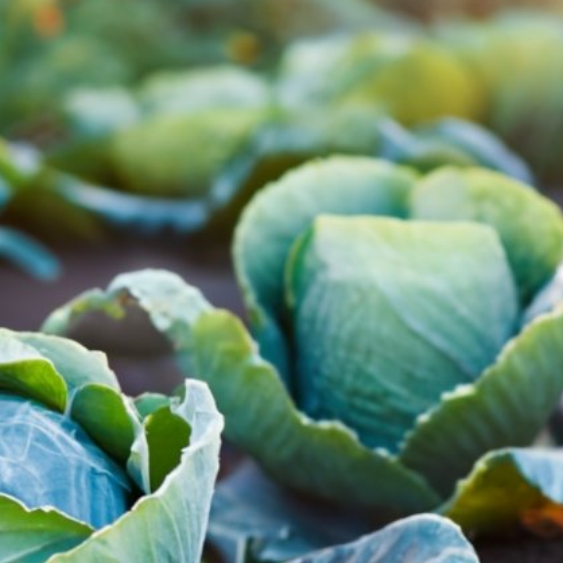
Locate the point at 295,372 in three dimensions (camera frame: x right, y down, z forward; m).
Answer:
(0.02, 0.12, 2.14)

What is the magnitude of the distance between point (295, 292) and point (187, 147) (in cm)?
151

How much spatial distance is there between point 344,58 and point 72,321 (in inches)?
90.2

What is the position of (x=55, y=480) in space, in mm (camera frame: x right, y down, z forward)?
(-193, 170, 1404)

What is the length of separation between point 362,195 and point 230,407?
1.45 ft

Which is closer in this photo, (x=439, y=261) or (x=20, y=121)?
(x=439, y=261)

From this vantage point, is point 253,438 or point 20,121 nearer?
point 253,438

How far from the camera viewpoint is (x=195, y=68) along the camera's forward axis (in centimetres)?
635

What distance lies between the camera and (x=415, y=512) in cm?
202

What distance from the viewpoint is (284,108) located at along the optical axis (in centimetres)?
360

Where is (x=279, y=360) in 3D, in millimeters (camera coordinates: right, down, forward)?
(-3, 101, 2121)

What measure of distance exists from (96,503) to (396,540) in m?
0.32

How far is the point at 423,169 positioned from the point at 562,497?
3.99ft

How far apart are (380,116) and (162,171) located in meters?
0.65

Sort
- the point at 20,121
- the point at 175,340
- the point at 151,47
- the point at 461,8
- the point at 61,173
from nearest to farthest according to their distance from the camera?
1. the point at 175,340
2. the point at 61,173
3. the point at 20,121
4. the point at 151,47
5. the point at 461,8

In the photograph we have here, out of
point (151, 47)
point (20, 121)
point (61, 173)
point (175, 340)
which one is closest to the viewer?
point (175, 340)

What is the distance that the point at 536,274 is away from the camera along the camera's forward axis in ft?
7.13

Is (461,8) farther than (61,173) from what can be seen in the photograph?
Yes

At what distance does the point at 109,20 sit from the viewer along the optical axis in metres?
6.00

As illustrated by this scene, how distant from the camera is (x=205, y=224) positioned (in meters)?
3.33

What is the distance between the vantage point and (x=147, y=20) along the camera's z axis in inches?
241

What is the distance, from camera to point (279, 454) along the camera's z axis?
1.99m

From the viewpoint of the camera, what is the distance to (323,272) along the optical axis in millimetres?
2035
